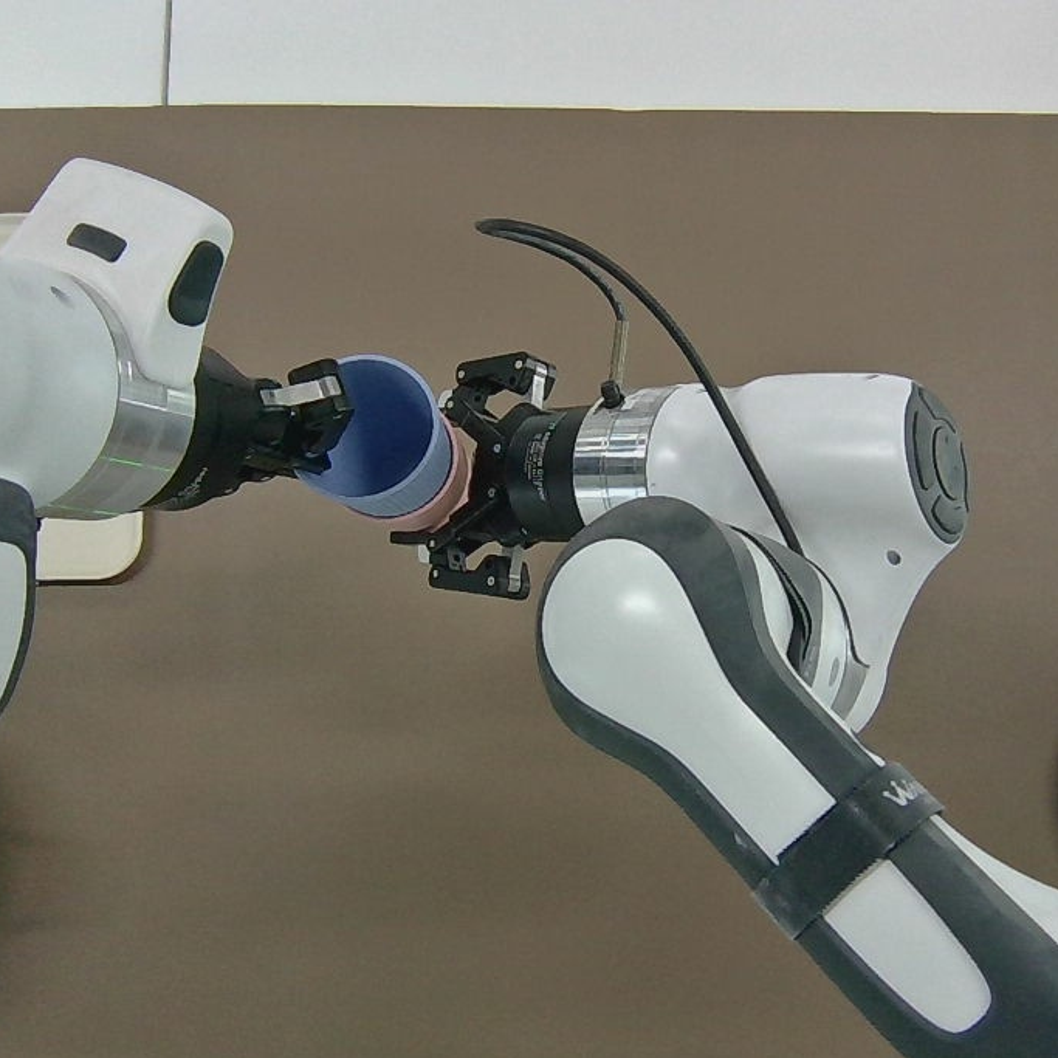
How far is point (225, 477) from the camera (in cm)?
44.9
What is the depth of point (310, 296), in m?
0.884
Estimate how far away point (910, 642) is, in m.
0.850
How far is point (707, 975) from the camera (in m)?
0.820
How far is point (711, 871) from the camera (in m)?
0.830
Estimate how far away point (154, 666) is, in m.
0.844
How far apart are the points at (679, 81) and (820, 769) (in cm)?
74.0
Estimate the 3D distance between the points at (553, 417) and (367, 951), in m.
0.484
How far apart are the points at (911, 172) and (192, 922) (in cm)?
84.1
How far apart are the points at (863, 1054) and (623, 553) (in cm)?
60.0
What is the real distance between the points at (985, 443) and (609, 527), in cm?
56.6
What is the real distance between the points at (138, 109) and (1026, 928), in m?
0.923
